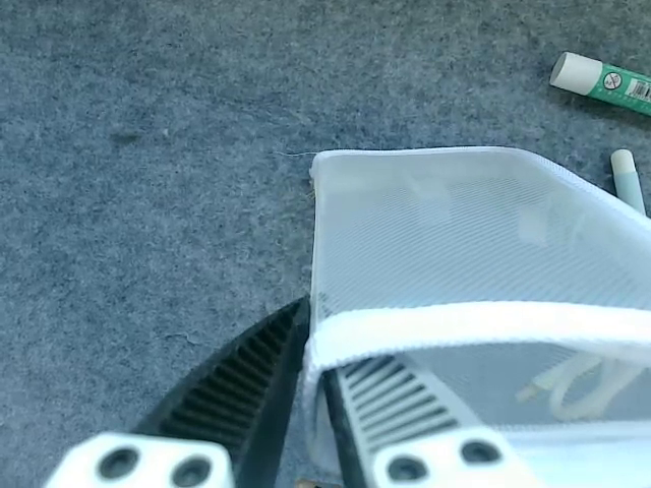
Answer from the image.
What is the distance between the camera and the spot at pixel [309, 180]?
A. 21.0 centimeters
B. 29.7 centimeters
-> B
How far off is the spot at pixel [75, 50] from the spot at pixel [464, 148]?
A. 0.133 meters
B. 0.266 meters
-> B
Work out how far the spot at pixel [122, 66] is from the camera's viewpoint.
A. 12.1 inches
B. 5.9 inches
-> A
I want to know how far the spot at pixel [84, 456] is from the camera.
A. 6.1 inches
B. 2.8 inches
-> B
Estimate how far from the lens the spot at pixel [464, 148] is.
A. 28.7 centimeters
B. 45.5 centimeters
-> A
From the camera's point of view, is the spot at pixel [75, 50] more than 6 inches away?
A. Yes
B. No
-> A
